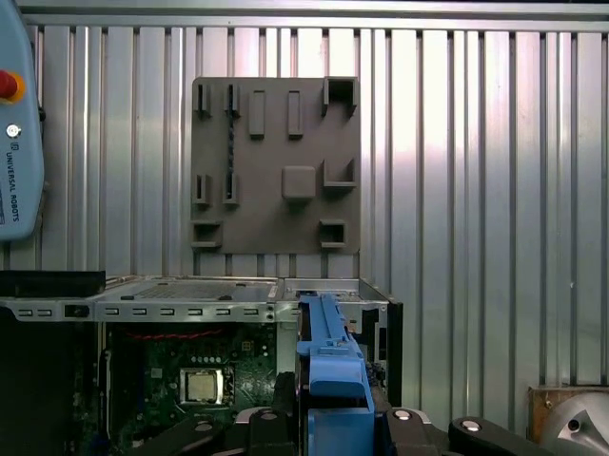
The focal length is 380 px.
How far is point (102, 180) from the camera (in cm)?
46.5
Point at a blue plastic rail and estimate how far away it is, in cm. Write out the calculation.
Location: (330, 357)
Edges: (309, 379), (365, 372)
Size in the image = √((365 - 309)² + (379 - 372)²) = 56 px
Actual size ≈ 1.9 cm
Depth = focal length × actual size / size in the image = 380 × 1.9 / 56 = 12.9 cm
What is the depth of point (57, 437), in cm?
41.5
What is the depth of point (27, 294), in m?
0.312
